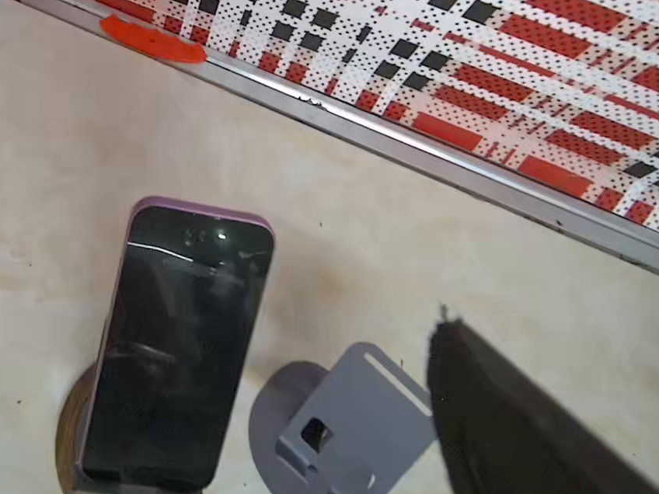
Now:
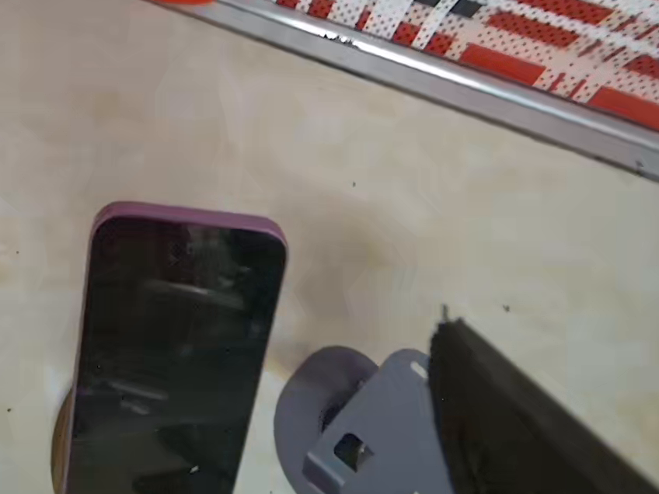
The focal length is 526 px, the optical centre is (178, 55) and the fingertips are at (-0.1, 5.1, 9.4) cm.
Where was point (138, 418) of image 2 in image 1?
[152, 377]
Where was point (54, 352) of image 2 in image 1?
[60, 353]
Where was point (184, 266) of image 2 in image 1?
[197, 249]
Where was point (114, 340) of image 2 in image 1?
[138, 309]
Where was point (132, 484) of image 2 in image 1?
[138, 448]
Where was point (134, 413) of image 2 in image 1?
[150, 372]
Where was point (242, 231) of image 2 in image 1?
[240, 224]
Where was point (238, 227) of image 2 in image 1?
[237, 220]
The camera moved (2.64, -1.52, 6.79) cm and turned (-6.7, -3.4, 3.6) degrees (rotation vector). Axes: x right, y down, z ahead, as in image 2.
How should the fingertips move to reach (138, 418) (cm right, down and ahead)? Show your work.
In image 1: (152, 377)
Lens distortion: small
Corrected for the turn = (152, 377) rotated by (6.7, 3.4, -3.6) degrees = (201, 298)
Shift in y = 298 - 418 = -120 px
Pixels from centre = 298 - 55 = 243 px
Depth = (focal length * move down - pixels from centre * move ahead) / shift = (526 * (-1.52) - 243 * 6.79) / (-120) = (-799.52 - 1649.97) / (-120) = -2449.49 / (-120) = 20.4 cm
Right of the camera ≈ -1.5 cm
Down from the camera ≈ 13.2 cm
Offset = (right, down, depth) - fingertips = (-1.5, 13.2, 20.4) - (-0.1, 5.1, 9.4) = (-1.4, 8.1, 11.0) cm
Between the fingers? no
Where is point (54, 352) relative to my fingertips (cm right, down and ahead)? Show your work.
In image 1: (60, 353)
Lens distortion: small
Corrected for the turn = (60, 353) rotated by (6.7, 3.4, -3.6) degrees = (114, 279)
Shift in y = 279 - 352 = -73 px
Pixels from centre = 279 - 55 = 224 px
Depth = (focal length * move down - pixels from centre * move ahead) / shift = (526 * (-1.52) - 224 * 6.79) / (-73) = (-799.52 - 1520.96) / (-73) = -2320.48 / (-73) = 31.8 cm
Right of the camera ≈ -7.5 cm
Down from the camera ≈ 16.8 cm
Offset = (right, down, depth) - fingertips = (-7.5, 16.8, 31.8) - (-0.1, 5.1, 9.4) = (-7.4, 11.7, 22.4) cm
Between the fingers? no
